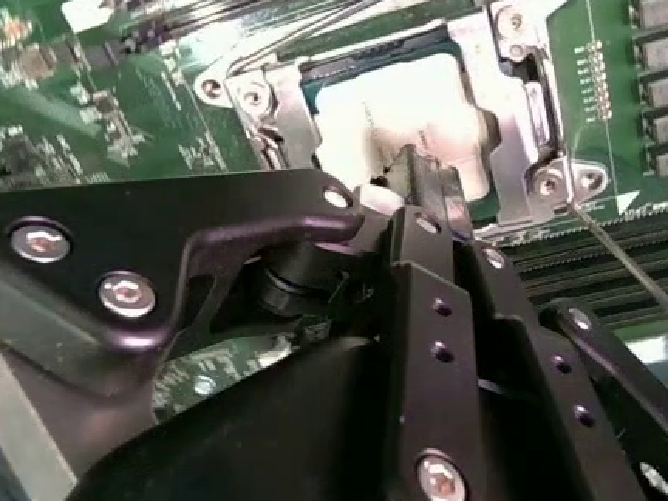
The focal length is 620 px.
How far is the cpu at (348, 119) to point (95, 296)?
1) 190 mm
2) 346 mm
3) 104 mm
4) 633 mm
3)
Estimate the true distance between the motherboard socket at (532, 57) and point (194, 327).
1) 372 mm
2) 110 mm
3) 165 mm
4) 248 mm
2)
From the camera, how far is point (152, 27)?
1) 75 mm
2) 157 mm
2)
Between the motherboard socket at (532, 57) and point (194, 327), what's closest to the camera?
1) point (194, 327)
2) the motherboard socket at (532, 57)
1)
